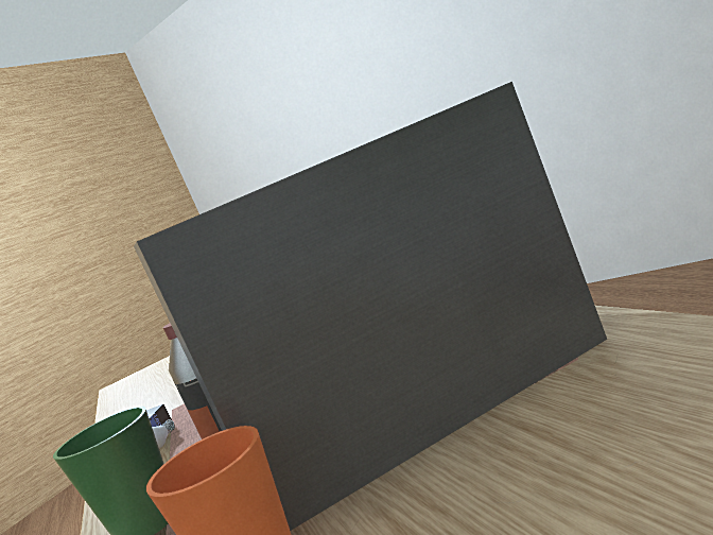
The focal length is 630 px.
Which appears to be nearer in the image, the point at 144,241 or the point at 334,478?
the point at 144,241

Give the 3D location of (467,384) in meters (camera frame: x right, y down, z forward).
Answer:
(0.083, 0.088, 0.474)

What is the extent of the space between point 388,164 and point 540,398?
0.677 feet

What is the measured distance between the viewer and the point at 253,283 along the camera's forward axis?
417 mm

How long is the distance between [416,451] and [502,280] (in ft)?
0.47

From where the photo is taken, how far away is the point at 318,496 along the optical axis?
435 mm

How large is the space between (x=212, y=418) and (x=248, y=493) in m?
0.27

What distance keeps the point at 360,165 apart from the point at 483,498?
231 mm

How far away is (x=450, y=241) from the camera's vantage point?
1.533ft

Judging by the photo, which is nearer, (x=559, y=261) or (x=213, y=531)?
(x=213, y=531)

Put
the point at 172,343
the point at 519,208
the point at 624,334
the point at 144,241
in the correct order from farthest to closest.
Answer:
the point at 172,343 → the point at 624,334 → the point at 519,208 → the point at 144,241

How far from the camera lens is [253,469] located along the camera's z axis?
1.173 ft

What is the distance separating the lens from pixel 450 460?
17.27 inches

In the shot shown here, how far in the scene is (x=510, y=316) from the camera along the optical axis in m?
0.49

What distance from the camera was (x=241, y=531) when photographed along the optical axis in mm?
351

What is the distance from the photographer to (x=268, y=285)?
42.0 cm

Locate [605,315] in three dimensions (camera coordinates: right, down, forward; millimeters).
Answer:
(223, 43, 572)
